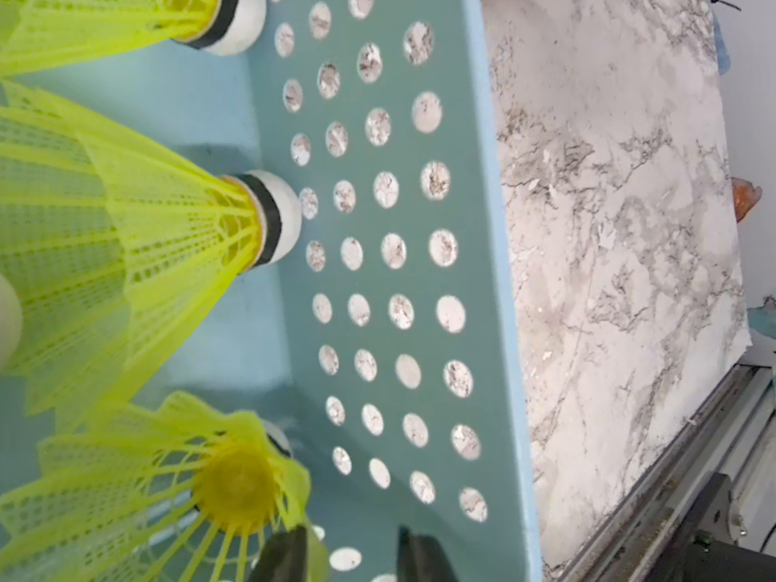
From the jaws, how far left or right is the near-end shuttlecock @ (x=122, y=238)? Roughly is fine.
5 cm to the left
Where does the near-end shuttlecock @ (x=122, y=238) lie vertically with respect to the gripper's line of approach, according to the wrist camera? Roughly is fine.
4 cm up
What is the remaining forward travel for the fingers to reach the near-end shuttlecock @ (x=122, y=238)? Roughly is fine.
Roughly 4 cm
